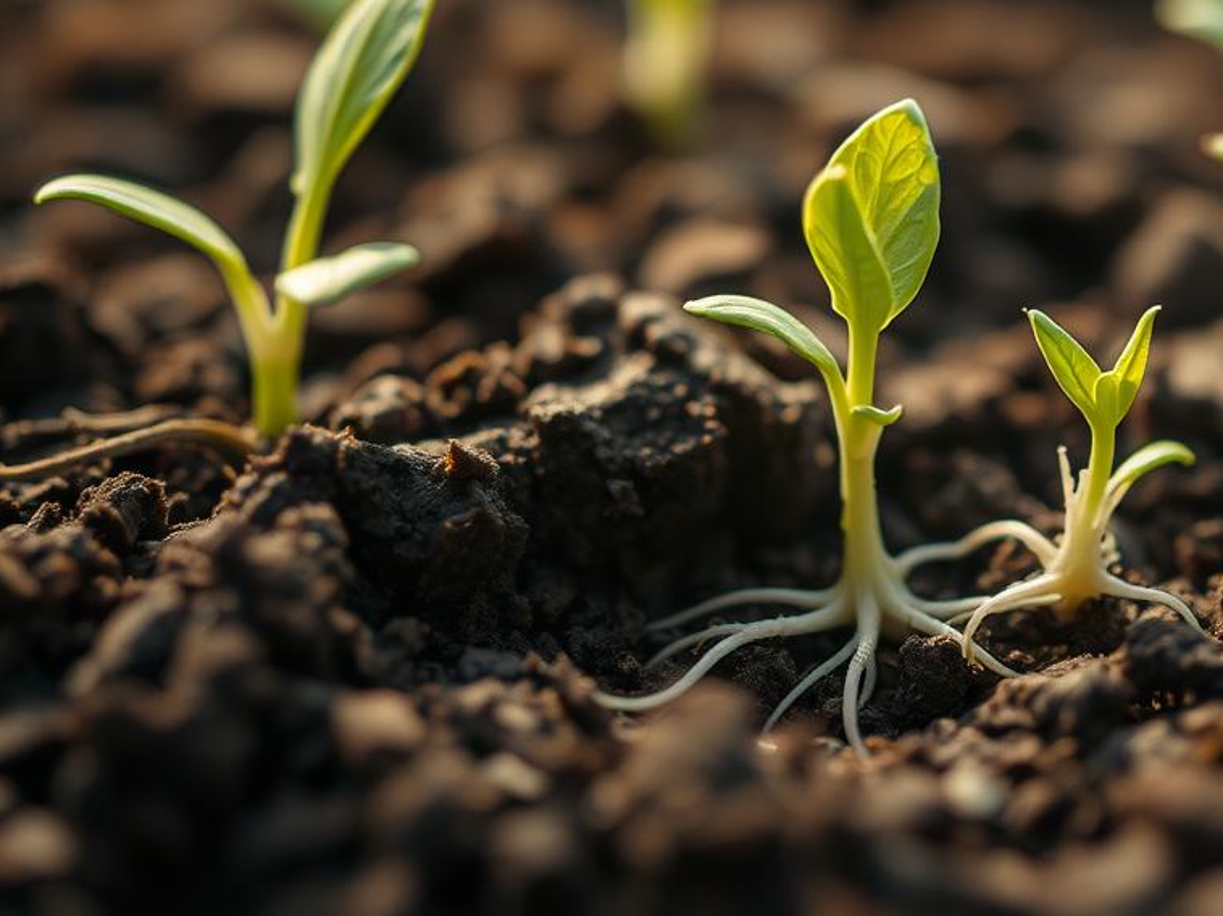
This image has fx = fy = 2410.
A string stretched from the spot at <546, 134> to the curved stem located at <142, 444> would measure 106 mm.
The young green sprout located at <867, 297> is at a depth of 230 mm.
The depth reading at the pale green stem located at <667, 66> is 332 mm.
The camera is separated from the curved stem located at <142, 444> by 244 mm.
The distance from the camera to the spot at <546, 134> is 340 mm.
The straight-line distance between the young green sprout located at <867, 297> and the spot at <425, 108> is 130 mm.
